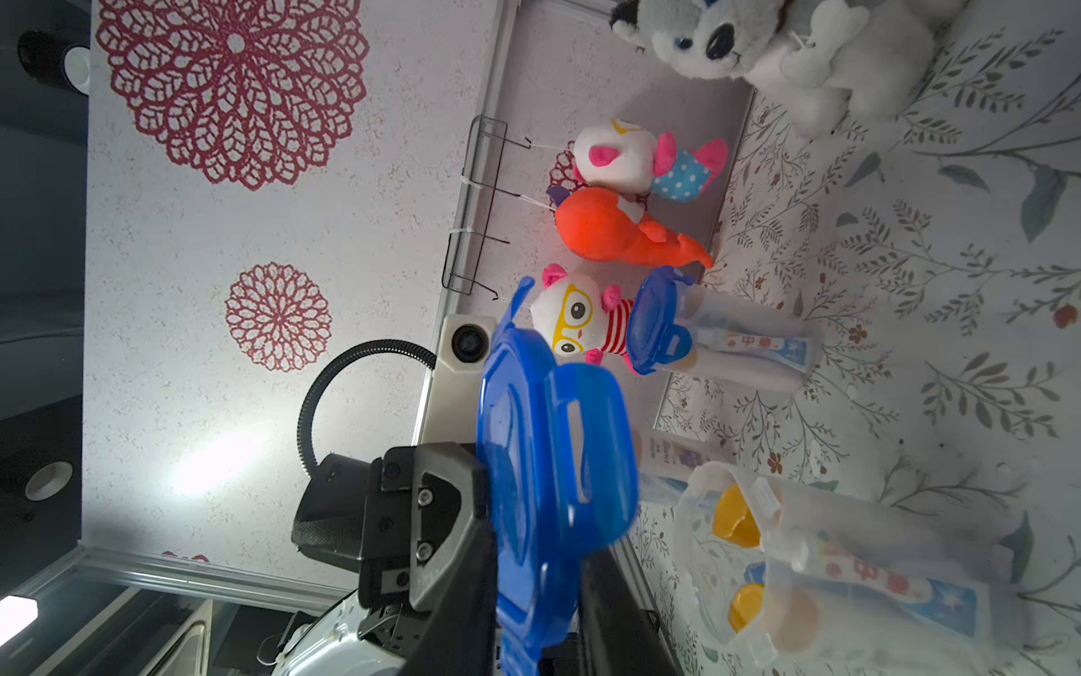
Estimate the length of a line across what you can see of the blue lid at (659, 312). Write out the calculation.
True size ≈ 7.8 cm
Endpoints: (658, 362), (660, 267)
Size in pixels = √((660 - 658)² + (362 - 267)²) = 95 px
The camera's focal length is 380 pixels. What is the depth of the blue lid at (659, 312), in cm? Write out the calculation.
Distance = focal length · true size / size in pixels = 380 · 7.8 / 95 = 31.2 cm
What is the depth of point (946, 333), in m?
0.237
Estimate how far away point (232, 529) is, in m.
0.686
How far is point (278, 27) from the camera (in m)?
0.557
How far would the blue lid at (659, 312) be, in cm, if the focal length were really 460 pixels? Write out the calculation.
Distance = focal length · true size / size in pixels = 460 · 7.8 / 95 = 37.8 cm
